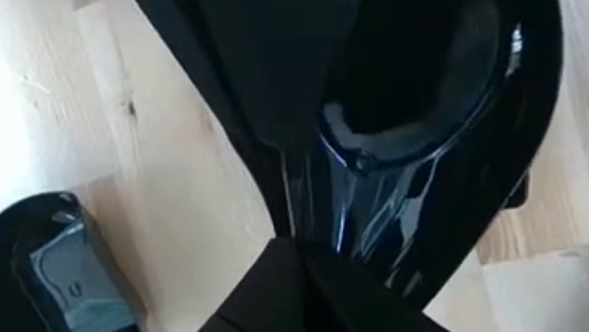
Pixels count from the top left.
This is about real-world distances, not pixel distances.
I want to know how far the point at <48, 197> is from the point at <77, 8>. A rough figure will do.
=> 3 in
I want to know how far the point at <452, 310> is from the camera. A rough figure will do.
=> 9 in
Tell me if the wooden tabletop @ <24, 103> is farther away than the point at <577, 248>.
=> yep
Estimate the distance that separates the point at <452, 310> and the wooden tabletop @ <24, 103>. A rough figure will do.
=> 8 in
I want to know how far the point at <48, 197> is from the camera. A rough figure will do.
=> 9 in
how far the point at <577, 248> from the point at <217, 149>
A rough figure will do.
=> 5 in
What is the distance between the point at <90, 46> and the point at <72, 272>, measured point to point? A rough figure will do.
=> 4 in
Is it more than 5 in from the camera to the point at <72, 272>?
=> yep
